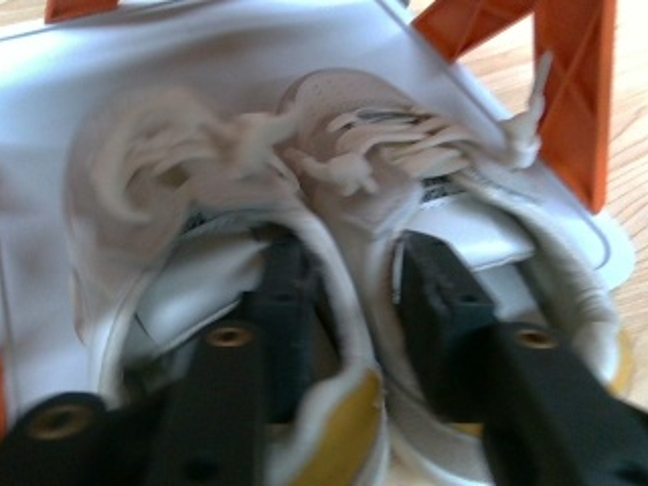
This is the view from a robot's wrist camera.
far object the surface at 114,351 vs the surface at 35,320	surface at 35,320
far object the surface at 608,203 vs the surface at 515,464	surface at 608,203
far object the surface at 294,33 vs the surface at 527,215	surface at 294,33
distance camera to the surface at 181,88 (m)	0.221
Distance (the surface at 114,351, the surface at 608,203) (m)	0.215
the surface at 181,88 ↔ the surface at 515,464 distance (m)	0.217
